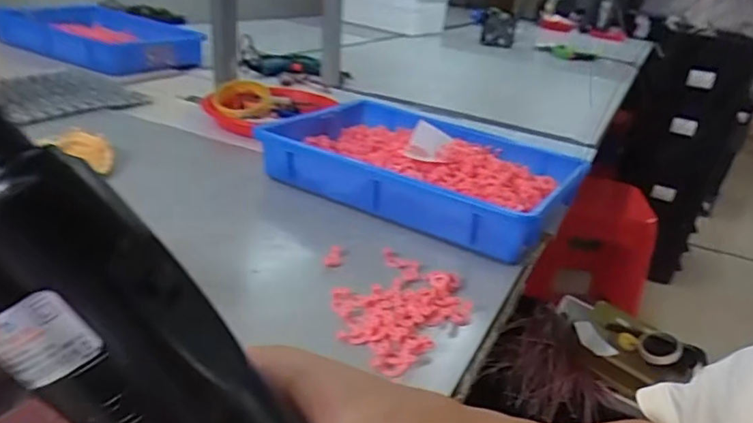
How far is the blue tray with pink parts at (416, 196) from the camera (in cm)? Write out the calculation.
Endpoints: (257, 127), (558, 211)
Physical size ≈ 39.8 cm
Apparent size = √((558 - 257)² + (211 - 127)²) = 313 px
Focal length ≈ 550 px
Depth = focal length × physical size / apparent size = 550 × 39.8 / 313 = 69.9 cm
